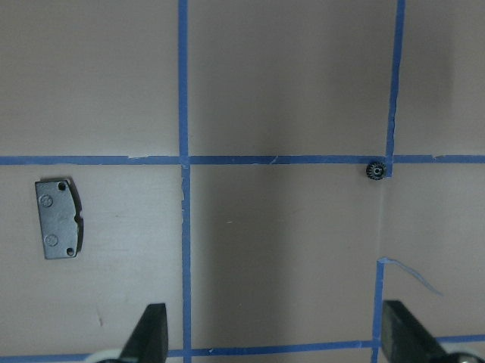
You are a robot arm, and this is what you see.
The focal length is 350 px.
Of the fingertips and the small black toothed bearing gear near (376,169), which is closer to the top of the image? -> the small black toothed bearing gear near (376,169)
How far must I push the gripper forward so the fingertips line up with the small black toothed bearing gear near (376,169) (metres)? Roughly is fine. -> 0.26 m
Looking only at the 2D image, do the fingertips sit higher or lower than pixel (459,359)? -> higher
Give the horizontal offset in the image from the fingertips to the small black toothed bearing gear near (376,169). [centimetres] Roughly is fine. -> right 14 cm
